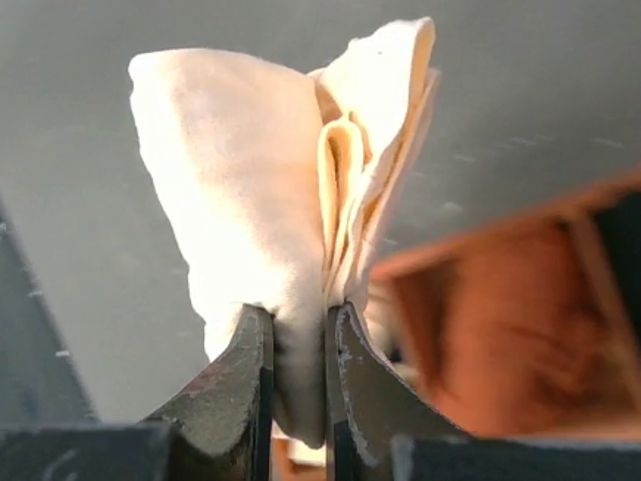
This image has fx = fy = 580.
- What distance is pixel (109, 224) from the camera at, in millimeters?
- 406 millimeters.
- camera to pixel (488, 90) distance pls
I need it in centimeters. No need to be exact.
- 27 centimeters.
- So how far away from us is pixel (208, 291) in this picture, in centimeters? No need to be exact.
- 14 centimeters.
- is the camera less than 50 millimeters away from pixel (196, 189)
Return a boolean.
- False
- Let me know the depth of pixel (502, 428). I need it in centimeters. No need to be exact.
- 23 centimeters.
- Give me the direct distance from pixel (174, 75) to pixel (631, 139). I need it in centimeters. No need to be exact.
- 20 centimeters.
